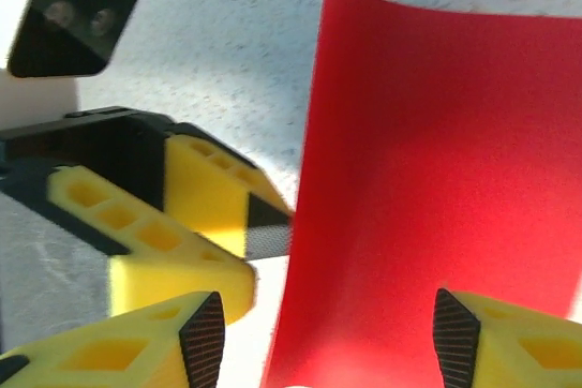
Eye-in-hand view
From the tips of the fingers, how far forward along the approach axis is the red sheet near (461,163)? 79 mm
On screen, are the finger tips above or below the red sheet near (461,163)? Below
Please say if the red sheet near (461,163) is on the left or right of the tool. Right
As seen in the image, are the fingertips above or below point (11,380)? Above
